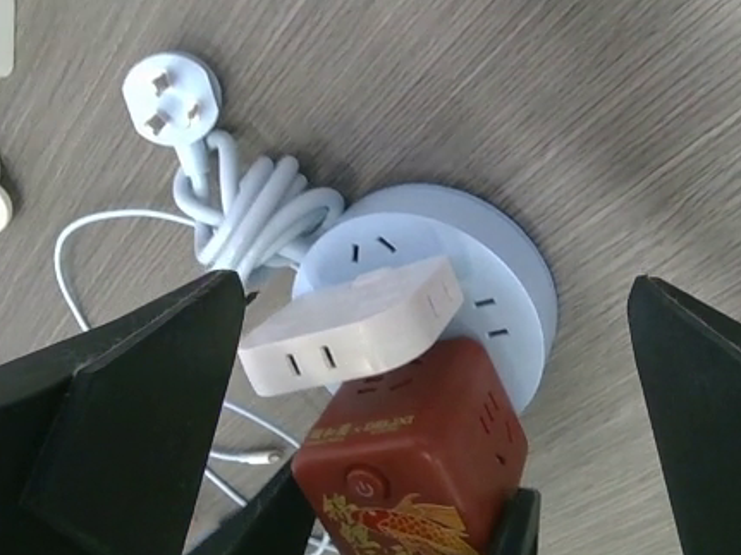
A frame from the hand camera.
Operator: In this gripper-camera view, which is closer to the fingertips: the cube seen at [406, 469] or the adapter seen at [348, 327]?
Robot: The adapter
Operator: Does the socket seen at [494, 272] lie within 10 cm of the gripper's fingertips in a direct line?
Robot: Yes
